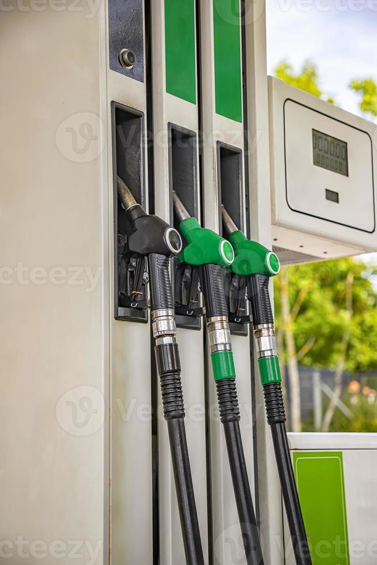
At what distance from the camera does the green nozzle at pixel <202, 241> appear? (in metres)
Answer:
The camera is 2.144 metres from the green nozzle at pixel <202, 241>.
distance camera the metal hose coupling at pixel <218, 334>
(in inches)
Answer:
The camera is 84.4 inches from the metal hose coupling at pixel <218, 334>.
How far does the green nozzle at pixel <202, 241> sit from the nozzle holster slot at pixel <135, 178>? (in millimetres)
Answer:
About 202 millimetres apart.
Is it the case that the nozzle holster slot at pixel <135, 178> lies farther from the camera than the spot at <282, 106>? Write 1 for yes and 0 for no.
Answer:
0
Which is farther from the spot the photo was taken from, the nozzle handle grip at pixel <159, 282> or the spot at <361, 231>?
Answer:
the spot at <361, 231>
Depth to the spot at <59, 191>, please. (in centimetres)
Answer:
Around 220.0 centimetres.
